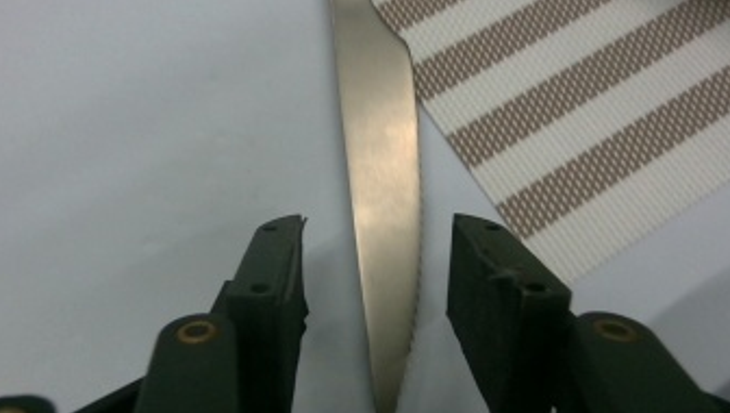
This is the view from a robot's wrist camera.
**If you measured straight from the spot at pixel x=587, y=240 to the spot at pixel x=657, y=11 with a ruler, what would you get?**
76 mm

**If you measured straight from the spot at pixel x=429, y=222 to the spot at pixel x=531, y=374 with a ruler, what would you get?**
56 mm

**If you measured straight from the spot at pixel x=579, y=31 to the spot at pixel x=544, y=355 with a ruler, what would you get?**
108 mm

